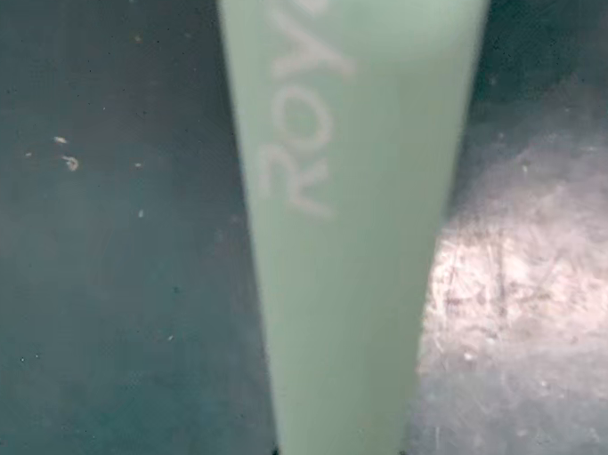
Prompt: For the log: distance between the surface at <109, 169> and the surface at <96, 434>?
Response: 7.2 cm

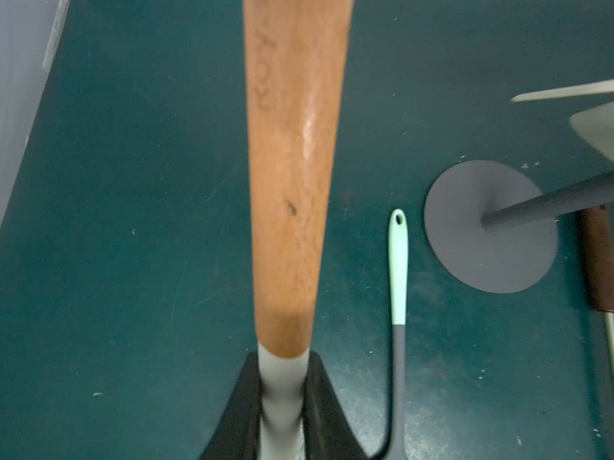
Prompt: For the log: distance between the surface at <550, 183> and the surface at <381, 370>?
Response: 27.3 cm

